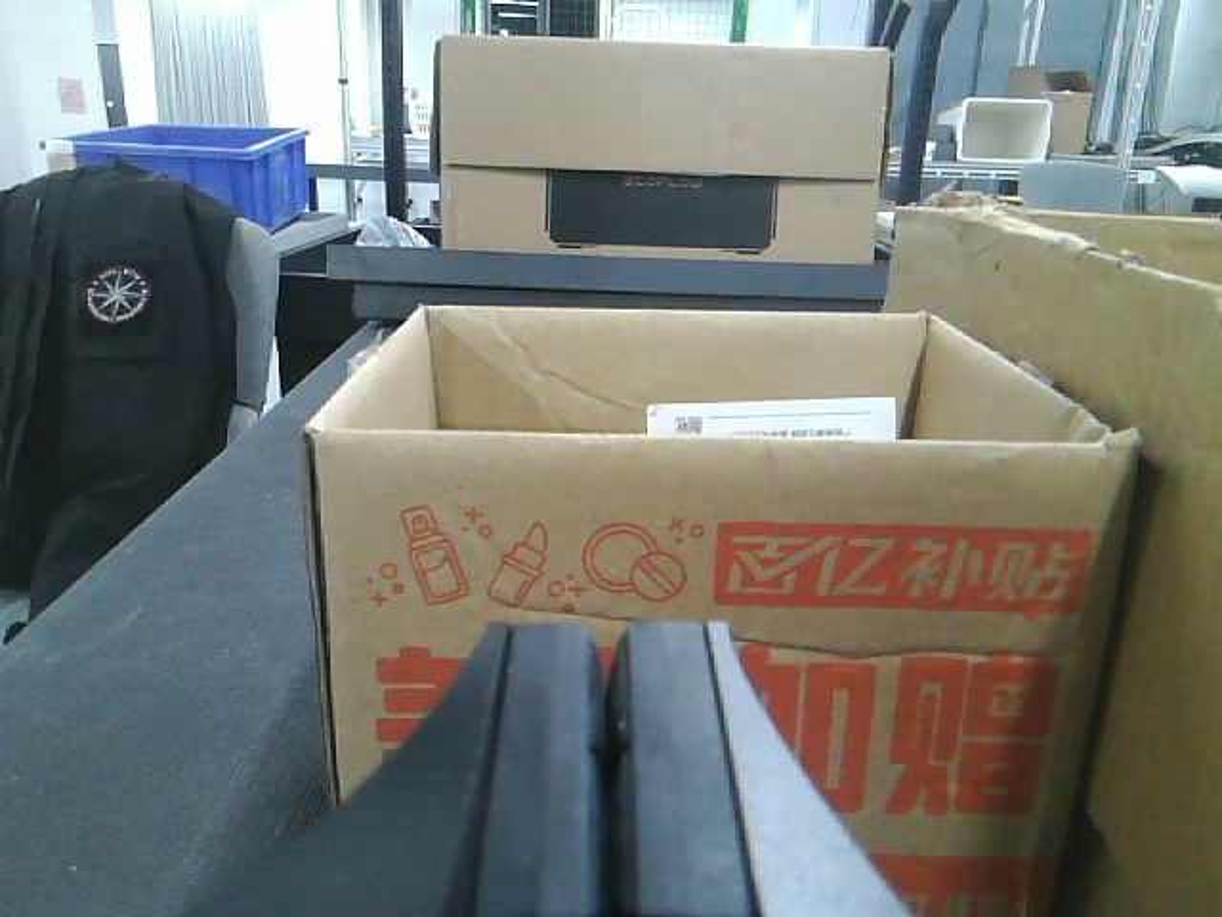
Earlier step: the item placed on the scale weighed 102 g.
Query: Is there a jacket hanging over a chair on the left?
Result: Yes, there is.
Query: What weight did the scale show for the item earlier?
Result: The scale showed 102 g.
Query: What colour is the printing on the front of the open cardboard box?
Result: The printing is red-orange.
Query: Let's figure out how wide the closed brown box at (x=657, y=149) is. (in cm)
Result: Close to 21 centimeters.
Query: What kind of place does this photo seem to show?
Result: It looks like an indoor workshop or lab with shelves and work surfaces in the background.
